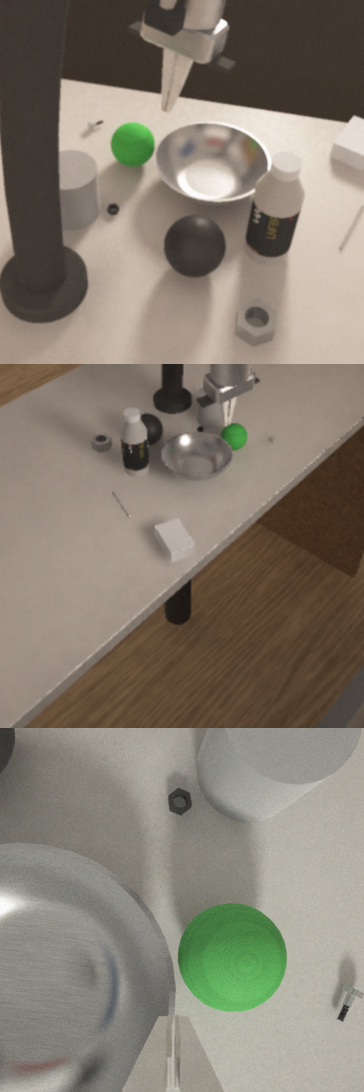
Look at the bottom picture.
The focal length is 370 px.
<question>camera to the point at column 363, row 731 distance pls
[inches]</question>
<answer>9.3 in</answer>
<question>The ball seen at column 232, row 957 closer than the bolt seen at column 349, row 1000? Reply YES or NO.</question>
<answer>YES</answer>
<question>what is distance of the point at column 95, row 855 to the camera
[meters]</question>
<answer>0.216 m</answer>
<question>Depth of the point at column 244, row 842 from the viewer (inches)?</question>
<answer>8.9 in</answer>
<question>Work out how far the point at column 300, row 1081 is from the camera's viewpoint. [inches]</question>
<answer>9.0 in</answer>
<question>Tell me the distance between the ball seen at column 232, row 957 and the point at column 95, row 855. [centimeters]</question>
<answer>10.3 cm</answer>
